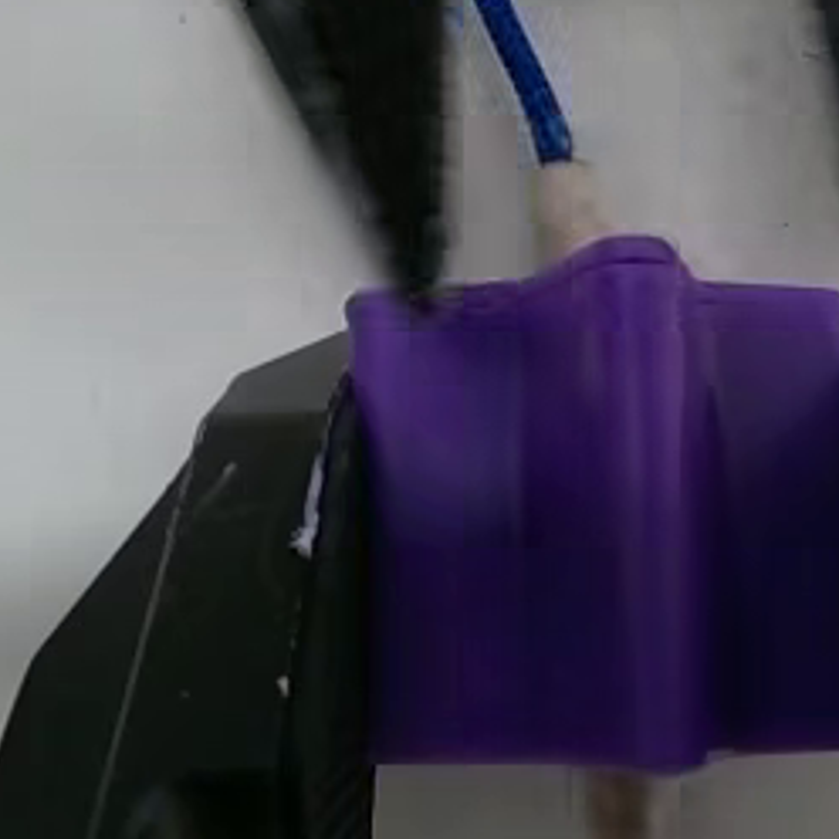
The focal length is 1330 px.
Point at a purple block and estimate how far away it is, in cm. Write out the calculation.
Pixel: (610, 438)
Opposite edges: (596, 246), (629, 766)
Apparent span = sqrt((629 - 596)^2 + (766 - 246)^2) = 521 px
Physical span: about 3.0 cm
Depth = focal length * physical span / apparent span = 1330 * 3.0 / 521 = 7.7 cm
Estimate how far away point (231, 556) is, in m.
0.068
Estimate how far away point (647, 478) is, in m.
0.077
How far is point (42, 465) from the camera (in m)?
0.098
